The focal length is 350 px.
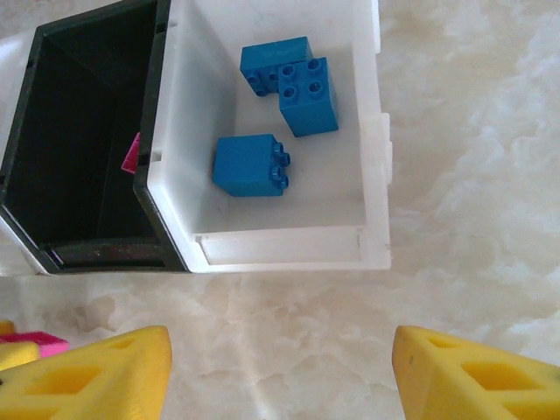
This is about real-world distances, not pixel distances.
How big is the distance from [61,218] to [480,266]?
287mm

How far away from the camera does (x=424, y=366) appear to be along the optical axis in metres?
0.075

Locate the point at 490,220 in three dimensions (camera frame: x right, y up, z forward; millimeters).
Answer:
(121, -4, 197)

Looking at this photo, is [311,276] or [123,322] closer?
[311,276]

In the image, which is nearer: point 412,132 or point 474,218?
point 474,218

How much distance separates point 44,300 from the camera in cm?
28.9

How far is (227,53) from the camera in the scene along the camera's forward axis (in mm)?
262

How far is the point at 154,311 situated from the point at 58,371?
0.193m

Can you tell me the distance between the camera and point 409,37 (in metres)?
0.244

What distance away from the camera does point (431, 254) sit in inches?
7.97

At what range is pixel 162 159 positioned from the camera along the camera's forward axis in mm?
186

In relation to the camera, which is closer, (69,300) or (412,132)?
(412,132)

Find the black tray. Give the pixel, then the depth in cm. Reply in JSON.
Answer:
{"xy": [80, 131], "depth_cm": 27.9}

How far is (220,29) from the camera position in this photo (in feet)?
0.788

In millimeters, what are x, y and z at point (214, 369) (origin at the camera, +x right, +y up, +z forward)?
(-43, -103, 226)

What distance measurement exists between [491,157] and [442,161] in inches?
1.08

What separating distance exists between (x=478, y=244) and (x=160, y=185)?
0.593ft

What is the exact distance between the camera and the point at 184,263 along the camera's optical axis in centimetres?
21.2
